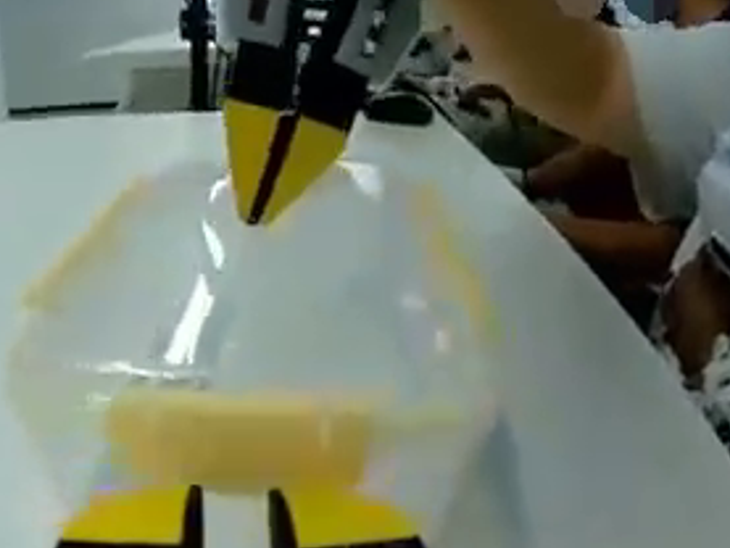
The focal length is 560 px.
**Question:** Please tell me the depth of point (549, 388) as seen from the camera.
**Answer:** 0.265m

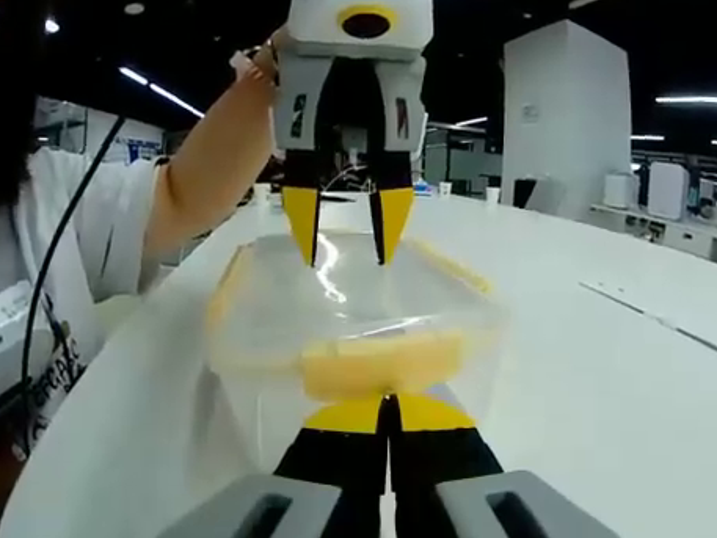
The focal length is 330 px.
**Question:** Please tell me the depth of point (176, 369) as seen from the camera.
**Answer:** 0.219m

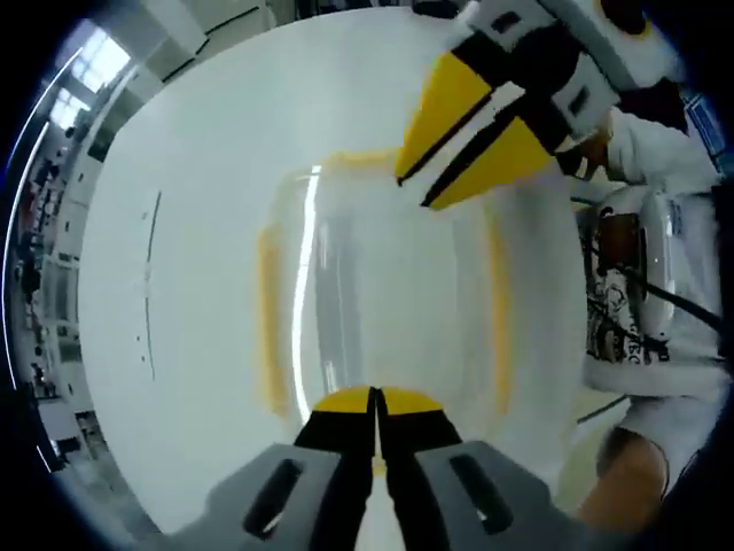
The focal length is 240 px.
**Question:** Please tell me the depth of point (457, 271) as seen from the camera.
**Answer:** 0.202m

